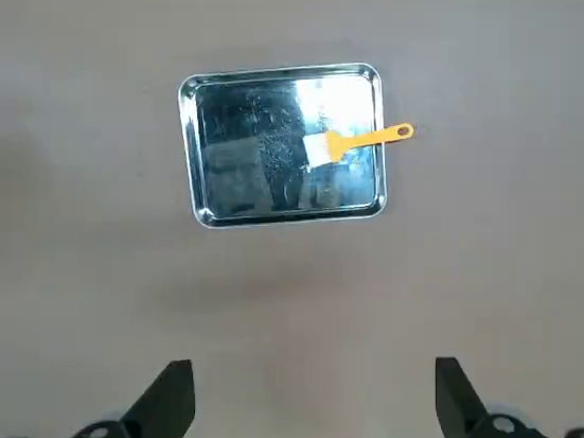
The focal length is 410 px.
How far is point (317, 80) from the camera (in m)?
0.55
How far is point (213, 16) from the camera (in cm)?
53.4
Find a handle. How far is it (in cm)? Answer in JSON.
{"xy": [404, 130], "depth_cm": 55.1}
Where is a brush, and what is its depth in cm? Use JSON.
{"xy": [325, 146], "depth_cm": 56.3}
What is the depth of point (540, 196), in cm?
58.3
